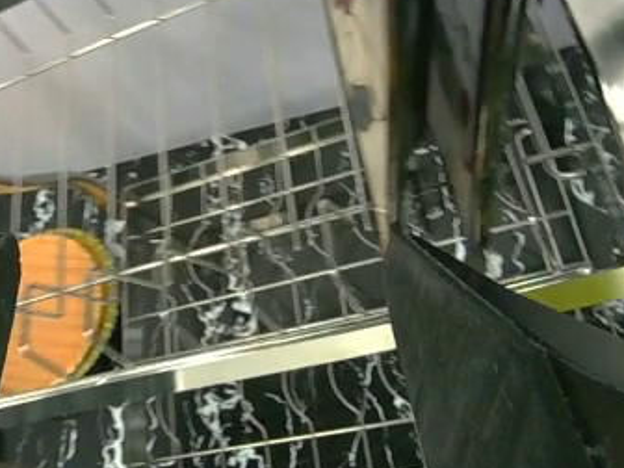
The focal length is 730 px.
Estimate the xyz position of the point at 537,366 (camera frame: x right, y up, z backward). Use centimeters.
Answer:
(2.5, -1.5, -8.7)

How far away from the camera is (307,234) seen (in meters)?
0.675

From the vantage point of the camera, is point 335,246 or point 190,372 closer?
point 190,372

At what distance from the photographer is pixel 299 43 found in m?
0.617

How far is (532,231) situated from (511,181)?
0.046 m

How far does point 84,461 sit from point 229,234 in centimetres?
24.9

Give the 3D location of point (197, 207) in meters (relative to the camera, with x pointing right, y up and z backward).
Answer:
(-0.116, 0.027, -0.731)

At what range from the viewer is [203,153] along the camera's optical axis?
0.754 metres

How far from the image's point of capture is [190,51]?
61.3 centimetres

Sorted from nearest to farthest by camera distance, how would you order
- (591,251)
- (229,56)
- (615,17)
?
(615,17) → (591,251) → (229,56)

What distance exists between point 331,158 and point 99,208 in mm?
266

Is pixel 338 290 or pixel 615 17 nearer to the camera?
pixel 615 17

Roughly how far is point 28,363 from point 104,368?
0.078 meters

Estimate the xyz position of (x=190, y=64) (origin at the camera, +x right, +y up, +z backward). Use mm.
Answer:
(-108, 151, -630)

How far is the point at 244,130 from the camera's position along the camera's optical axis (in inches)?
29.17

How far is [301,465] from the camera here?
60.3cm

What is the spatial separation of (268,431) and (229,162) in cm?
25.0

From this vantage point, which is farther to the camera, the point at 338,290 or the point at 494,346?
the point at 338,290

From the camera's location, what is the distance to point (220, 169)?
71.9 centimetres

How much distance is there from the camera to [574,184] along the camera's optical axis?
0.605 metres

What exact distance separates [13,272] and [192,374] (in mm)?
126

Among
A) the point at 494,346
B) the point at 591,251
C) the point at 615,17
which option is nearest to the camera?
the point at 494,346

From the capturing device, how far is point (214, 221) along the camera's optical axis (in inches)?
28.28
